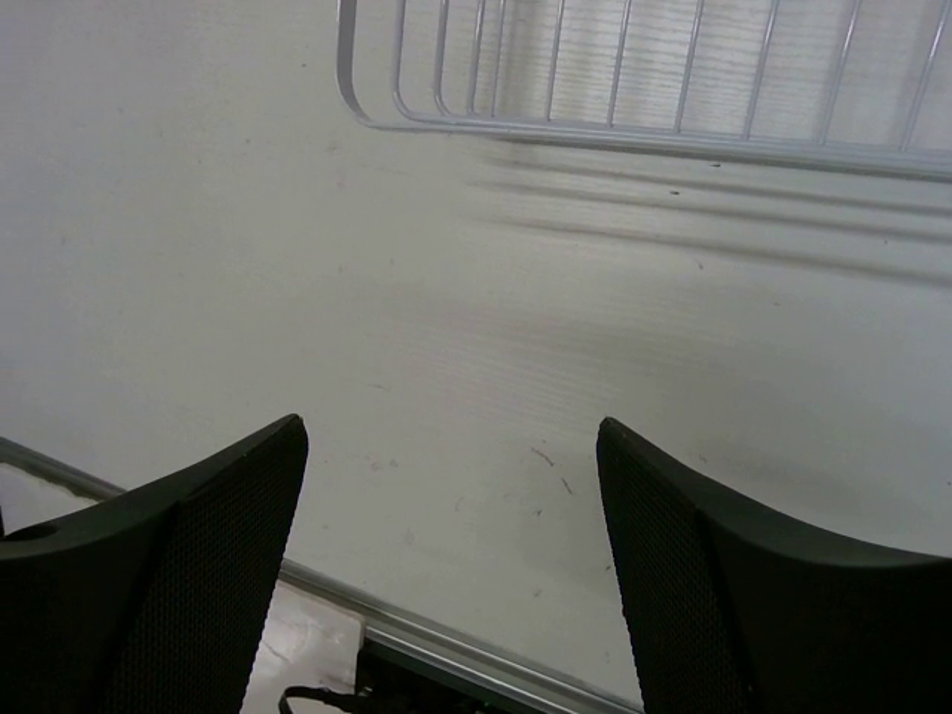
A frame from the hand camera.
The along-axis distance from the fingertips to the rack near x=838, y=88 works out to 6.8 in.
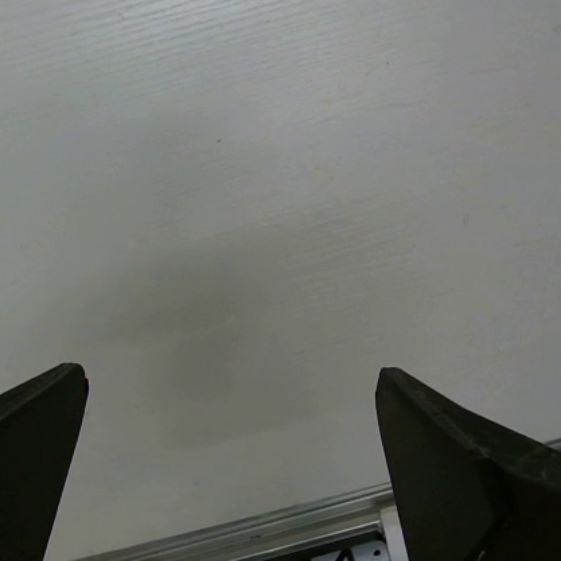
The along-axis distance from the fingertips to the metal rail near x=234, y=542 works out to 2.2 in.
